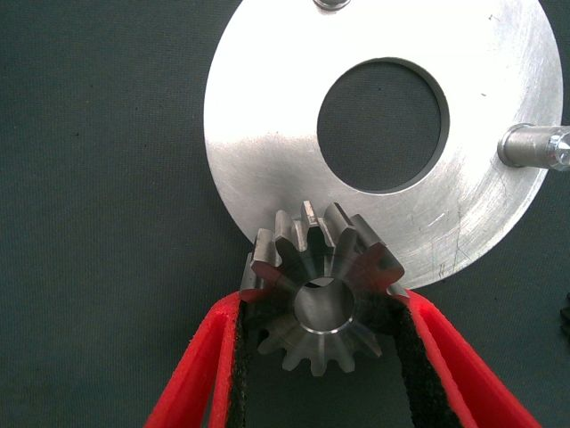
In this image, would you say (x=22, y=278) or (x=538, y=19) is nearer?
(x=538, y=19)

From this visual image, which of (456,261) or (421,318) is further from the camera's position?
(456,261)

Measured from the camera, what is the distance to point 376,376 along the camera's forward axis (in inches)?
6.23

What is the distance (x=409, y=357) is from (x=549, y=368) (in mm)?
132

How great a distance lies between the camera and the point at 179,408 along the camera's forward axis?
63mm

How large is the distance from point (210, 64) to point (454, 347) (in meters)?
0.118

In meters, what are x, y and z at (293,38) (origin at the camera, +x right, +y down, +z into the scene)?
(0.002, -0.062, 0.117)

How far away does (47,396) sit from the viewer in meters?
0.161

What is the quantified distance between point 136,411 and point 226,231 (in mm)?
102

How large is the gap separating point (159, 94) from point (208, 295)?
8.3 cm

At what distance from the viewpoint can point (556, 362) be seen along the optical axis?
0.160m

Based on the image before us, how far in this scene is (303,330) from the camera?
0.087 meters

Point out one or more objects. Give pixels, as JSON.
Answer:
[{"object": "dark grey planetary gear", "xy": [321, 284]}]

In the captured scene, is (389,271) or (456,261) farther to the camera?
(456,261)

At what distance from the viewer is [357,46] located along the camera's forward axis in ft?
0.387

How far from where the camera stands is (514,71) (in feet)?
0.394

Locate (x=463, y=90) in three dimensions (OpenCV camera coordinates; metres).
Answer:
(0.063, -0.046, 0.122)

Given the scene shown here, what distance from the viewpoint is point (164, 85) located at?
12.7cm
